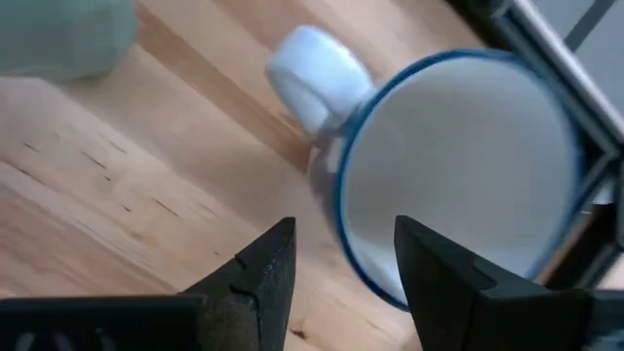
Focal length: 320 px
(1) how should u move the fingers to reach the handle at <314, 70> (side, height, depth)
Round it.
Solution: left by 1 cm; up by 5 cm; forward by 2 cm
